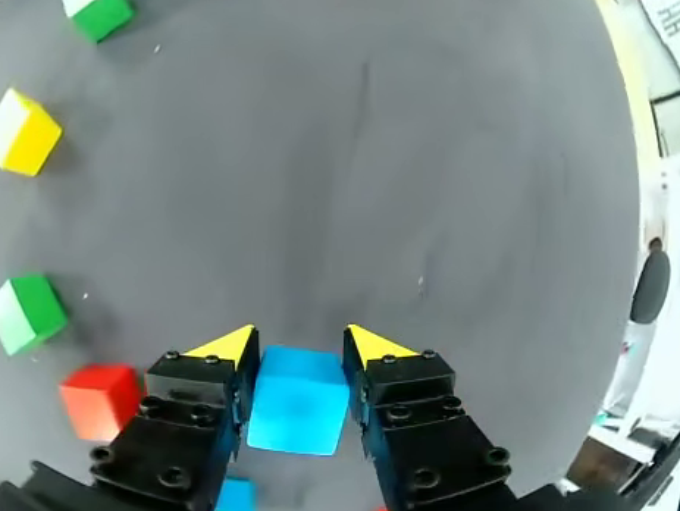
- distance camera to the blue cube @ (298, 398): 8.7 cm
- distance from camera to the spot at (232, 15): 11.7 cm
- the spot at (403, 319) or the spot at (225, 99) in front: the spot at (225, 99)
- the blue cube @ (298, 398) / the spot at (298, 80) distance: 13.2 cm
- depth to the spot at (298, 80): 12.8 cm
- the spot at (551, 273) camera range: 17.1 cm
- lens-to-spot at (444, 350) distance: 15.5 cm
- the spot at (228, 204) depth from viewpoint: 12.6 cm
